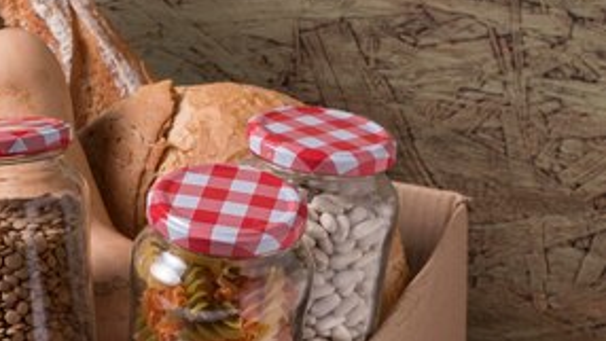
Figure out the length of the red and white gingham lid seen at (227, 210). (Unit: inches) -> I'd say 2.8in.
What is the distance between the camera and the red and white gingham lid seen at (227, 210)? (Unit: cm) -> That's 124.2cm.
